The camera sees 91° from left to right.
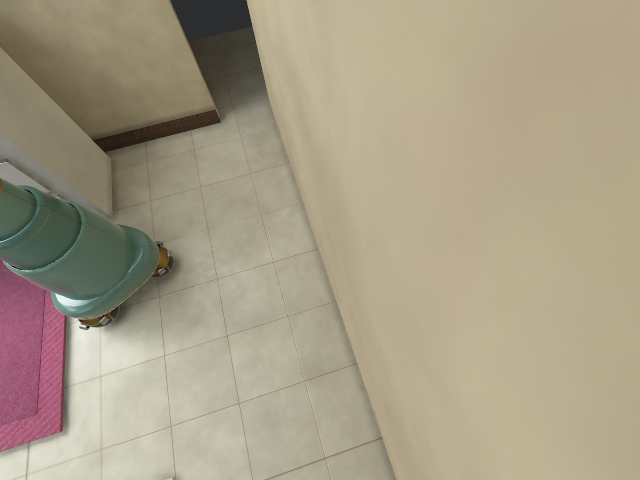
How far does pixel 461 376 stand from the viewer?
0.325 metres

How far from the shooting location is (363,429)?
1.319 m

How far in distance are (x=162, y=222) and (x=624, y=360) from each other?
194.0 centimetres

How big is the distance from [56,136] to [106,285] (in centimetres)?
81.7

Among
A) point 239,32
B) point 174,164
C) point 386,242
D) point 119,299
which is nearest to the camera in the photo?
point 386,242

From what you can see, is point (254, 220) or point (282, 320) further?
point (254, 220)

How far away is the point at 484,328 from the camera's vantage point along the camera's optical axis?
25.3 centimetres

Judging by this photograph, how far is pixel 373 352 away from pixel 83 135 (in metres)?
1.939

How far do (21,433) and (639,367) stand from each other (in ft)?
6.593

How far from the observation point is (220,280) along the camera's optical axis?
1.619 metres

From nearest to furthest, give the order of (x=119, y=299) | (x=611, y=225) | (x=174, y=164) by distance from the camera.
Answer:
(x=611, y=225)
(x=119, y=299)
(x=174, y=164)

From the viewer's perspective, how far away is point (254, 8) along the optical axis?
1294mm

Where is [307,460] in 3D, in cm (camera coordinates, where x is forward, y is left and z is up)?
(128.1, 5.1, -90.1)

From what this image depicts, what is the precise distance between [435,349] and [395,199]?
0.187m

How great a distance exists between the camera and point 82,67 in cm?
157.7

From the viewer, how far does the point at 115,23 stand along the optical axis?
57.42 inches

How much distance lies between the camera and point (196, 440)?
4.351 feet

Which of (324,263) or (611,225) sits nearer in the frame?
(611,225)

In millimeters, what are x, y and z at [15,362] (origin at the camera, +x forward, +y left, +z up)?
(1458, 1417, -570)

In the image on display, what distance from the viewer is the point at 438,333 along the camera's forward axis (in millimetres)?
353

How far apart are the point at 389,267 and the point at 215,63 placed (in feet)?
8.083

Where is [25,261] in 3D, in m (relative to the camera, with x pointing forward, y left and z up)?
(1.060, 0.996, -0.073)
